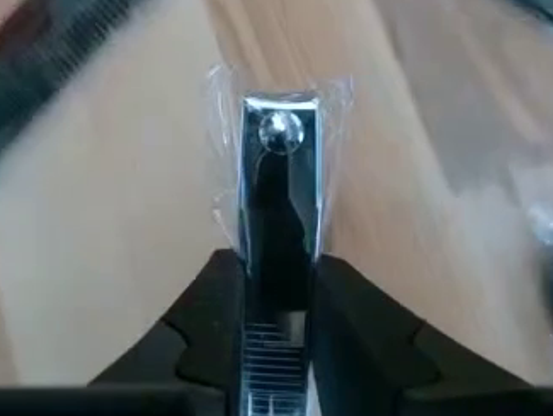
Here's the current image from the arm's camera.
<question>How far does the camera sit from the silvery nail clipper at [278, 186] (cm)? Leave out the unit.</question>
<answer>10.1</answer>
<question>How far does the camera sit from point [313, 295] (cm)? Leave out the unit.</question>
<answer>9.2</answer>
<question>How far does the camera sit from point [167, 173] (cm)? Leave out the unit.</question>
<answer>15.5</answer>
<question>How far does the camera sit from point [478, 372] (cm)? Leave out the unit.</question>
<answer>6.5</answer>
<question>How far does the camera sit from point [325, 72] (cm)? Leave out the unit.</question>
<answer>15.0</answer>
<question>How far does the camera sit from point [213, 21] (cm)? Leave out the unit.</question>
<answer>15.5</answer>
